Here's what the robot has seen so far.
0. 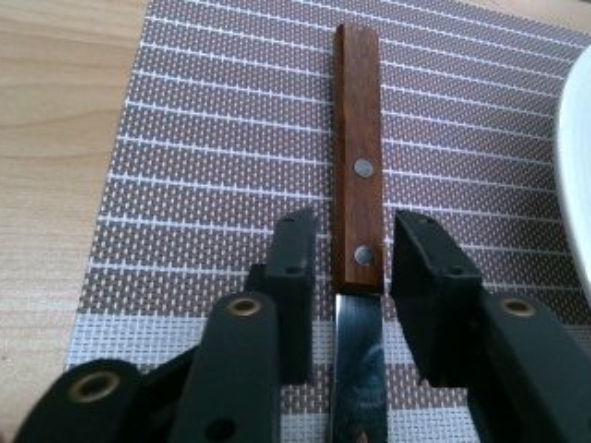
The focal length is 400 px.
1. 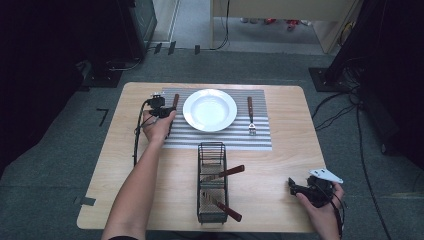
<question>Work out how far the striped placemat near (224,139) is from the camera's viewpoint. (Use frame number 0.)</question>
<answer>13.0 cm</answer>
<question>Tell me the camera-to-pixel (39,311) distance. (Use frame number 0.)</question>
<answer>10.0 cm</answer>
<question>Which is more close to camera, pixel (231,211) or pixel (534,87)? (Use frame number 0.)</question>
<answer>pixel (231,211)</answer>
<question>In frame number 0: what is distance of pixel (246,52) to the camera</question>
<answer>14.7 cm</answer>
